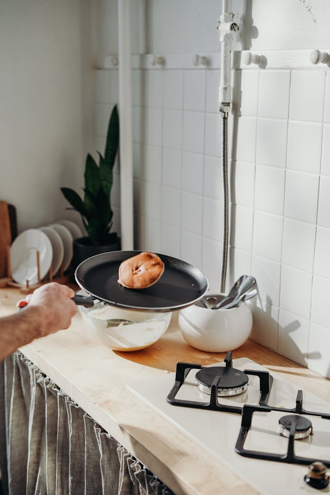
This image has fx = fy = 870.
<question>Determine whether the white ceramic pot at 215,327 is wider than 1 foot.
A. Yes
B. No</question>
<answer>B. No</answer>
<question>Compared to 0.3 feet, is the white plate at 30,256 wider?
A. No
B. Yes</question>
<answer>B. Yes</answer>
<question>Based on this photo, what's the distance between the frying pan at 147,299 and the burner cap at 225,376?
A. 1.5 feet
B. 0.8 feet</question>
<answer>B. 0.8 feet</answer>
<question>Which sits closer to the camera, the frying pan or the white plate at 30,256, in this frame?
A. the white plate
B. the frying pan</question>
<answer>B. the frying pan</answer>
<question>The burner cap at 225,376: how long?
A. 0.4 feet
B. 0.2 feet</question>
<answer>A. 0.4 feet</answer>
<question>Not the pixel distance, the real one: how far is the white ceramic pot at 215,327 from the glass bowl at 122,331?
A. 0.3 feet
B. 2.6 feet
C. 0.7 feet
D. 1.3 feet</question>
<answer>C. 0.7 feet</answer>
